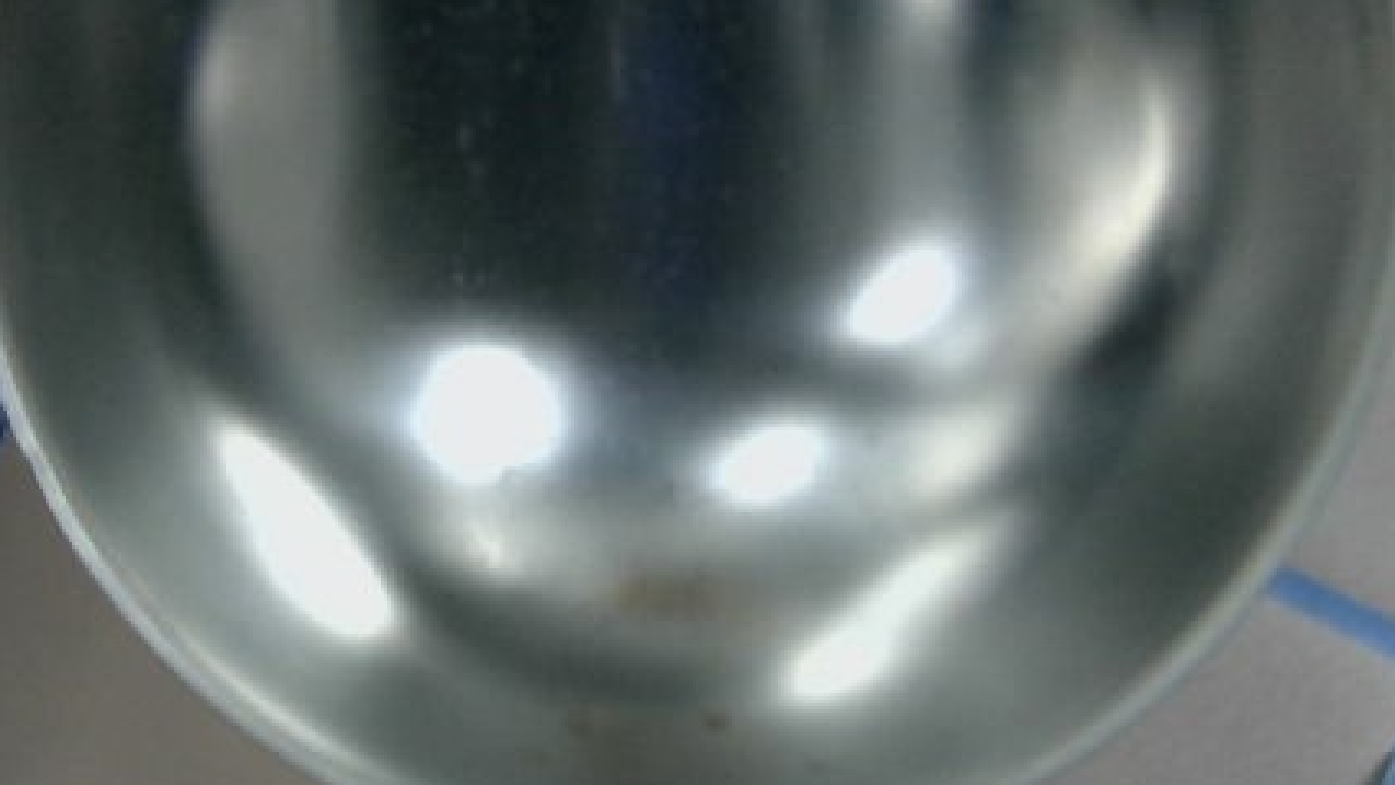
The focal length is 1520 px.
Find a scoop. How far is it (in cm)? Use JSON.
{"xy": [681, 165], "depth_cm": 13.3}
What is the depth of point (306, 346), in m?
0.14
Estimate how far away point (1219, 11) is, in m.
0.14
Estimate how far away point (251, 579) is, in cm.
13.5
